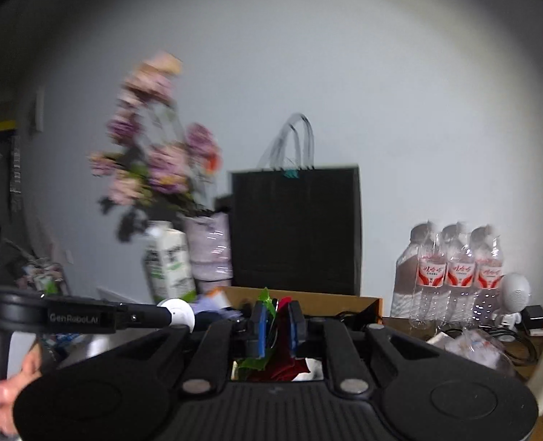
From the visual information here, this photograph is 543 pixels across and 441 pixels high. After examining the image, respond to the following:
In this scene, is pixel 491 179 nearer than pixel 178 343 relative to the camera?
No

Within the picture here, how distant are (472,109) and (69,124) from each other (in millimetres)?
1492

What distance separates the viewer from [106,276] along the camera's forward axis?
1.054 metres

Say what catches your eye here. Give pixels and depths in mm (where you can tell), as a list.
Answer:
- black bag [295,232]: 475 mm
- red-and-green artificial flower [275,366]

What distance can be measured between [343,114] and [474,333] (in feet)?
1.527

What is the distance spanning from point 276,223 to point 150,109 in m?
0.542

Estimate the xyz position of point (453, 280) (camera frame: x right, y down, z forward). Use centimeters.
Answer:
(34.1, 10.5, 40.9)

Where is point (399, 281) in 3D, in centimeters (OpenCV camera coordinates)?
(26.9, 12.5, 50.9)

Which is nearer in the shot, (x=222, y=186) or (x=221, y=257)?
(x=221, y=257)

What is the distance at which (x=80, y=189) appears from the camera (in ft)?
3.270

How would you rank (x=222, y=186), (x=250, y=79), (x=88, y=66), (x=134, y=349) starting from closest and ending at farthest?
1. (x=134, y=349)
2. (x=250, y=79)
3. (x=222, y=186)
4. (x=88, y=66)

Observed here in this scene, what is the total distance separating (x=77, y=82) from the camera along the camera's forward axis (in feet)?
2.885

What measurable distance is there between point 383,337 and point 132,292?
1.105 meters

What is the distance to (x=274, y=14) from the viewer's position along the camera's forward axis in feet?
1.581

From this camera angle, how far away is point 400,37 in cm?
39.0

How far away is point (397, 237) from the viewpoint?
19.37 inches

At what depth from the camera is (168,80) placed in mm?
340

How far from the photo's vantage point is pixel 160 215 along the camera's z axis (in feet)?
2.544
